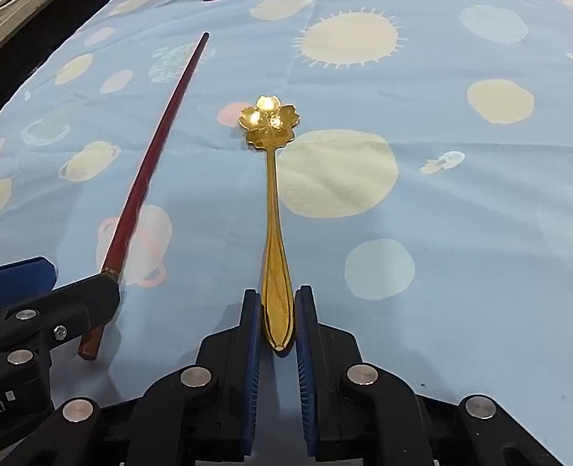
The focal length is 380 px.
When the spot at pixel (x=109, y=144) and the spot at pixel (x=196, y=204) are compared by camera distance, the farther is the spot at pixel (x=109, y=144).
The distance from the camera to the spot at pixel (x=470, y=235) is 0.130 metres.
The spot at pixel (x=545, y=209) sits 0.126 metres from the camera.
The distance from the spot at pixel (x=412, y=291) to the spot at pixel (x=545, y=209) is 0.065 metres.
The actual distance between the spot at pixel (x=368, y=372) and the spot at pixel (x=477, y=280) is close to 0.064 metres.
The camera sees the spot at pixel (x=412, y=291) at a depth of 0.125 metres.
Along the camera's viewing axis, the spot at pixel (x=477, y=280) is 0.121 metres out.
